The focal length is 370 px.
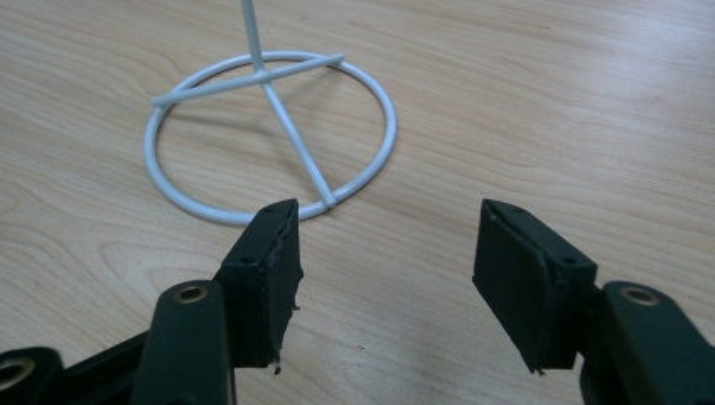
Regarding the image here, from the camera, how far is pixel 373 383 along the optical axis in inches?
4.97

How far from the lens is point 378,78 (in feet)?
0.754

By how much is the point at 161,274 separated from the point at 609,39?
32.1 centimetres

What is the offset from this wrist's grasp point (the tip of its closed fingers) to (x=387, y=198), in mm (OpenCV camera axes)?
(6, -11, 61)

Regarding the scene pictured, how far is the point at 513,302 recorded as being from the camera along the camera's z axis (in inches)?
3.28

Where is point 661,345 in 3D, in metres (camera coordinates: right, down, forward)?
(0.045, 0.021, 0.053)

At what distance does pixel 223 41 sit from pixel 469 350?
246 millimetres

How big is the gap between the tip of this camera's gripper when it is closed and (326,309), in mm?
49

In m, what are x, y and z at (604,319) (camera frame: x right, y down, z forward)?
(0.043, 0.020, 0.063)

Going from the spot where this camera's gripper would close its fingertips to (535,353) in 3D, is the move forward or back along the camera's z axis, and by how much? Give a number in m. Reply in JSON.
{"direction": "back", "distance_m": 0.038}

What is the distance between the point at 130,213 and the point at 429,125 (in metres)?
0.157

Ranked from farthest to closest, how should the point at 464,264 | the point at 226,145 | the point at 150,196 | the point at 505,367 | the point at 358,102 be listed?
1. the point at 358,102
2. the point at 226,145
3. the point at 150,196
4. the point at 464,264
5. the point at 505,367

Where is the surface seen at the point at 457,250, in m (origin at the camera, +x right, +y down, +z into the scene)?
(0.044, 0.020, 0.157)

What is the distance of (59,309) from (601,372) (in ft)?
0.577

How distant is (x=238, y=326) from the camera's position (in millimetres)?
71

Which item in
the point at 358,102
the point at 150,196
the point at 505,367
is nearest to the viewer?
the point at 505,367

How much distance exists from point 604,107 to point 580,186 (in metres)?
0.071

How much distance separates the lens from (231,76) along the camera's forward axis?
0.753 feet

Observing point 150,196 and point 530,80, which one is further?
point 530,80

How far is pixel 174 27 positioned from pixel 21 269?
193mm

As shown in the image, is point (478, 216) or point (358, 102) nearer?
point (478, 216)

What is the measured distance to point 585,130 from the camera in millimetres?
202

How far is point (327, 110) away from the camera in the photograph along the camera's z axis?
211 mm

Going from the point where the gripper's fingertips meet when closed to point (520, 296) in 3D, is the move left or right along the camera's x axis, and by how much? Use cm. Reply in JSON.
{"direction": "right", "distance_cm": 2.7}

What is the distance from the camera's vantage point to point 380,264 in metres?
0.153

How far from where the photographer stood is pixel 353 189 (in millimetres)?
172

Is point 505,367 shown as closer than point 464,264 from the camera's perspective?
Yes
